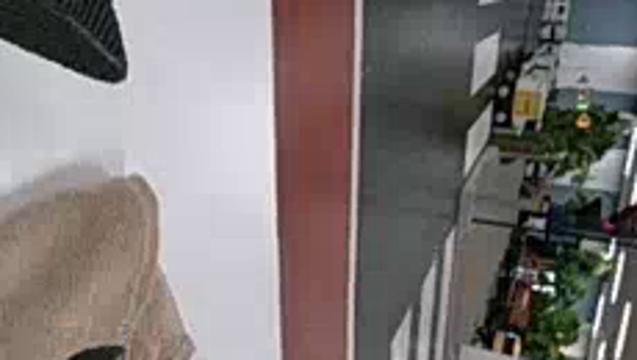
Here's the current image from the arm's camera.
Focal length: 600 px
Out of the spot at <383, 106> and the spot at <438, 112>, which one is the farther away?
The spot at <438, 112>.
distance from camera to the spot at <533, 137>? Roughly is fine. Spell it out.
Eight hundred forty-four centimetres.
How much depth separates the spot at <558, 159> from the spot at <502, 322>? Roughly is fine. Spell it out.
Two hundred ten centimetres.
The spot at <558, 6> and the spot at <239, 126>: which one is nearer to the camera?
The spot at <239, 126>.
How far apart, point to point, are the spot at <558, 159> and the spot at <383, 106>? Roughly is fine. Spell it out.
Five hundred sixty-nine centimetres.
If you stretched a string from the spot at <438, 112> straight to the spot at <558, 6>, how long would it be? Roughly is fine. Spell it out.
One thousand twelve centimetres.
